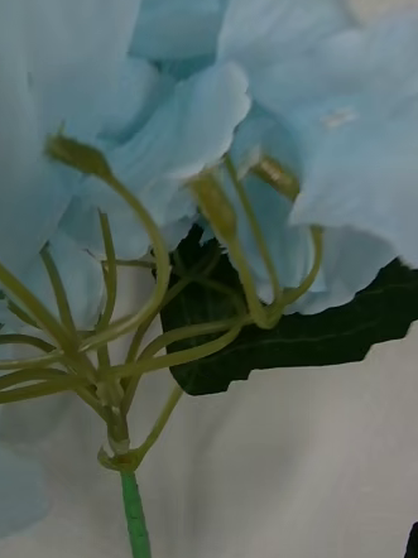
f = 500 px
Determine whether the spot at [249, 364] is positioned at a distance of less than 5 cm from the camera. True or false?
false
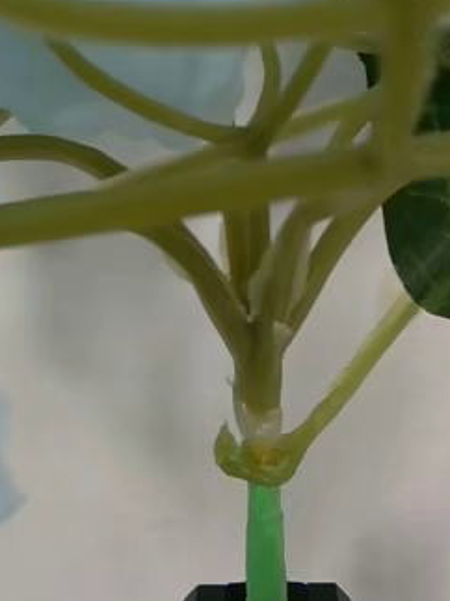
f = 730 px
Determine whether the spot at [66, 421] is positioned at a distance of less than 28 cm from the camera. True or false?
true
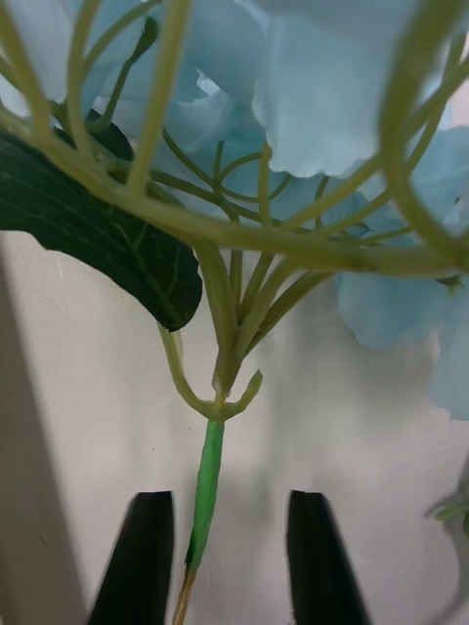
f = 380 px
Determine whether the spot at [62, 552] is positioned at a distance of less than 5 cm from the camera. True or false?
false
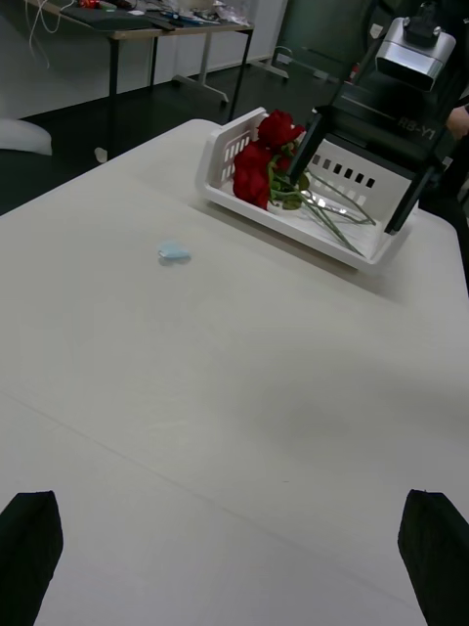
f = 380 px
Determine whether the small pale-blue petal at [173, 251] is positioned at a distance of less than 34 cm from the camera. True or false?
false
